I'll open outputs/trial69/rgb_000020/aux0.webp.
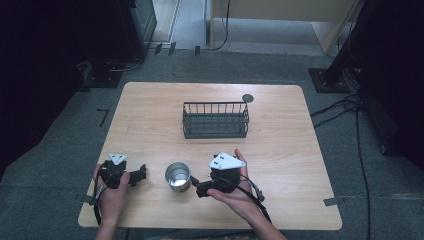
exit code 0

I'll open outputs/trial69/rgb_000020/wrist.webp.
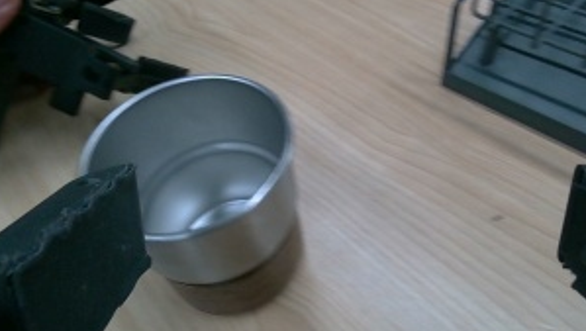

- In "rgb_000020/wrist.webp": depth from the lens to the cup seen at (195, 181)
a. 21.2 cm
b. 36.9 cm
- a. 21.2 cm
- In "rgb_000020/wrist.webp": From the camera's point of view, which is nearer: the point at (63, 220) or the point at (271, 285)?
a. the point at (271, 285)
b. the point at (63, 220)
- b. the point at (63, 220)
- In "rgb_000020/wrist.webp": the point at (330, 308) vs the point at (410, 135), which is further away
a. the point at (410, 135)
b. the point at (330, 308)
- a. the point at (410, 135)
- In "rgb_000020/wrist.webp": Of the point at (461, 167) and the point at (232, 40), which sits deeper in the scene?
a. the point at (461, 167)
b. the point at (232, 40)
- b. the point at (232, 40)
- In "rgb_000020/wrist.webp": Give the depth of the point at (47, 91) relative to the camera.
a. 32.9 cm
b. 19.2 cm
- a. 32.9 cm
